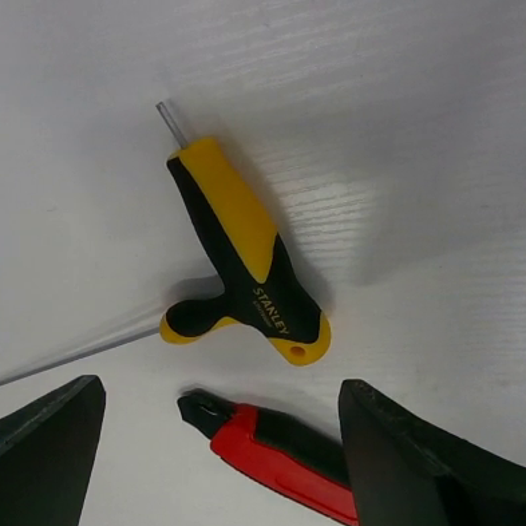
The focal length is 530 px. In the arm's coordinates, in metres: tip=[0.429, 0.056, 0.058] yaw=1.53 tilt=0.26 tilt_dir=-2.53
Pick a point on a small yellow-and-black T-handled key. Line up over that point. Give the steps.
Small yellow-and-black T-handled key: pixel (264, 297)
Going straight down, the gripper lands at: (236, 330)
Offset right in the image ≈ 0.009 m
Offset up in the image ≈ 0.017 m
Image right, in the arm's axes = (cos(yaw), sin(yaw)) = (cos(1.53), sin(1.53)) = (0.041, 0.999)
Image up, in the arm's axes = (-sin(yaw), cos(yaw)) = (-0.999, 0.041)
Move = offset right · image right + offset up · image up = 0.009 · (0.041, 0.999) + 0.017 · (-0.999, 0.041) = (-0.017, 0.010) m
New position = tip + move = (0.429, 0.056) + (-0.017, 0.010) = (0.412, 0.066) m
Distance to move = √((-0.017)² + 0.010²) = 0.01972 m
Lined up before the move (within 0.02 m)? 0.01972 < 0.02, so yes
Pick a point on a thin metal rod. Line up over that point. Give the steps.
Thin metal rod: pixel (166, 114)
Going straight down, the gripper lands at: (236, 330)
Offset right in the image ≈ -0.020 m
Offset up in the image ≈ 0.065 m
Image right, in the arm's axes = (cos(yaw), sin(yaw)) = (cos(1.53), sin(1.53)) = (0.041, 0.999)
Image up, in the arm's axes = (-sin(yaw), cos(yaw)) = (-0.999, 0.041)
Move = offset right · image right + offset up · image up = -0.020 · (0.041, 0.999) + 0.065 · (-0.999, 0.041) = (-0.066, -0.017) m
New position = tip + move = (0.429, 0.056) + (-0.066, -0.017) = (0.363, 0.039) m
Distance to move = √((-0.066)² + (-0.017)²) = 0.068 m
Lined up before the move (within 0.02 m)? 0.068 ≥ 0.02, so no
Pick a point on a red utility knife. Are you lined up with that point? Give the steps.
Red utility knife: pixel (264, 442)
Going straight down, the gripper lands at: (236, 330)
Offset right in the image ≈ 0.011 m
Offset up in the image ≈ -0.056 m
Image right, in the arm's axes = (cos(yaw), sin(yaw)) = (cos(1.53), sin(1.53)) = (0.041, 0.999)
Image up, in the arm's axes = (-sin(yaw), cos(yaw)) = (-0.999, 0.041)
Move = offset right · image right + offset up · image up = 0.011 · (0.041, 0.999) + (-0.056) · (-0.999, 0.041) = (0.056, 0.009) m
New position = tip + move = (0.429, 0.056) + (0.056, 0.009) = (0.485, 0.065) m
Distance to move = √(0.056² + 0.009²) = 0.057 m
Lined up (within 0.02 m)? 0.057 ≥ 0.02, so no
